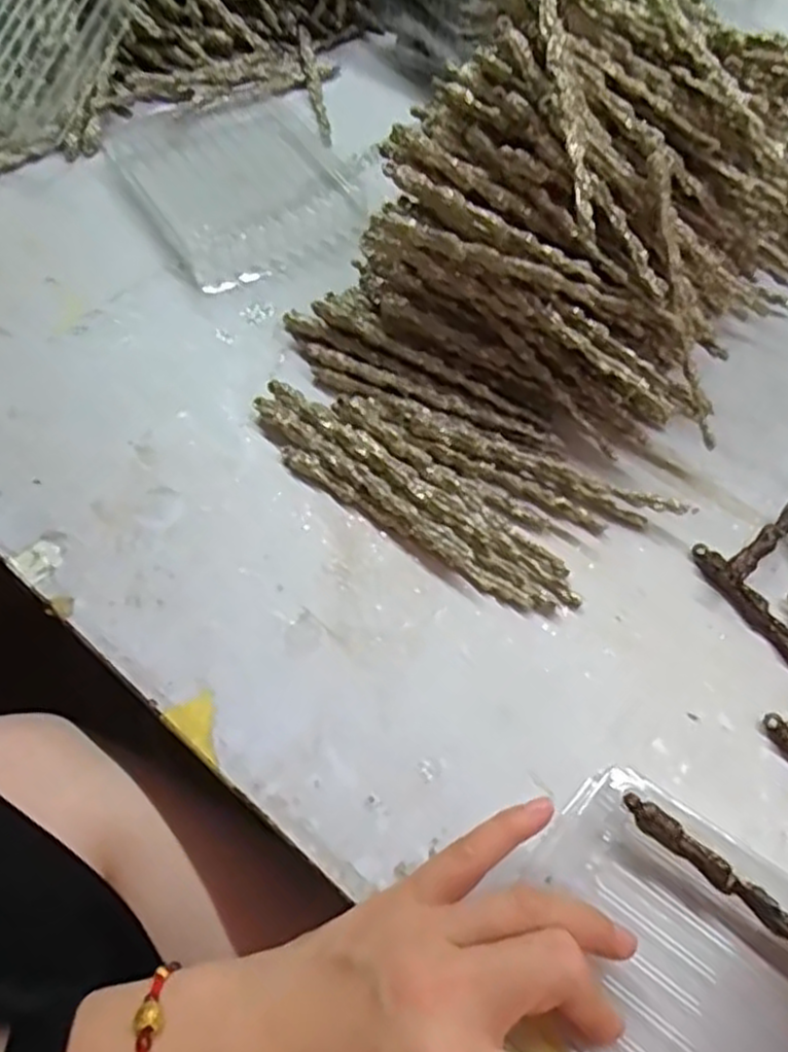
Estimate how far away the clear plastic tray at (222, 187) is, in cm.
55.7
